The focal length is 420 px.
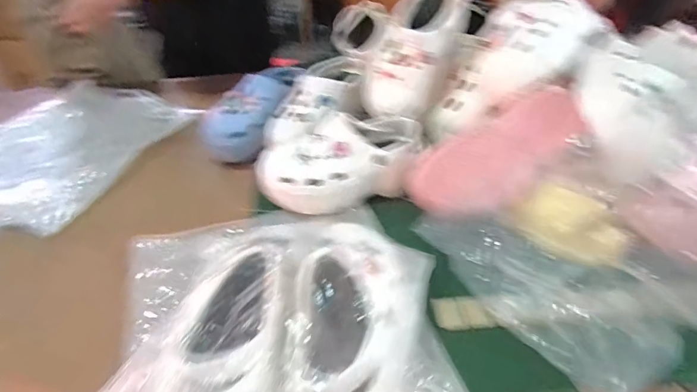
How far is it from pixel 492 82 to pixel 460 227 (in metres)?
0.260

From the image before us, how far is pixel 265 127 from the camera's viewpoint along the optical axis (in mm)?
717

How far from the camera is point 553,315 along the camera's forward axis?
444 mm

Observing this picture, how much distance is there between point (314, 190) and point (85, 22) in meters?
0.668

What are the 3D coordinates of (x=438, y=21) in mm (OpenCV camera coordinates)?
(145, -280, 679)

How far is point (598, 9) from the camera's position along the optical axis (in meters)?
0.917

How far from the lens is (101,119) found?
96.7cm

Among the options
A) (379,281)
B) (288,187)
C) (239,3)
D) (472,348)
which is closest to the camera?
(379,281)

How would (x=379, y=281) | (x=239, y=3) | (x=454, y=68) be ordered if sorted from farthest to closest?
(x=239, y=3), (x=454, y=68), (x=379, y=281)

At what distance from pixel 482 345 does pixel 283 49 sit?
96.60 inches

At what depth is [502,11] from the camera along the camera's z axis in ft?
2.174

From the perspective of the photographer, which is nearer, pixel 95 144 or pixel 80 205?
pixel 80 205

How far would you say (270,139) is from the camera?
2.366ft

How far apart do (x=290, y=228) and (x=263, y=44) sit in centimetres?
84.0

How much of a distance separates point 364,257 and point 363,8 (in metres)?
0.575

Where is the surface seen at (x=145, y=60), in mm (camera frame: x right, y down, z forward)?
(-476, -317, 991)

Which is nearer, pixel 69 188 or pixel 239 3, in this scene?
pixel 69 188

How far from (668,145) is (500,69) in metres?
0.234

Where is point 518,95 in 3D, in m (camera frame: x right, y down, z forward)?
(0.238, -0.140, 0.591)

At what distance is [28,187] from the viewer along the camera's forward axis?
0.697m

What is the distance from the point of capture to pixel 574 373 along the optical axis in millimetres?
430

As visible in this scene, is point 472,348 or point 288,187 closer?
point 288,187

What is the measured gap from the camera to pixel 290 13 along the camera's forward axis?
2.685 meters
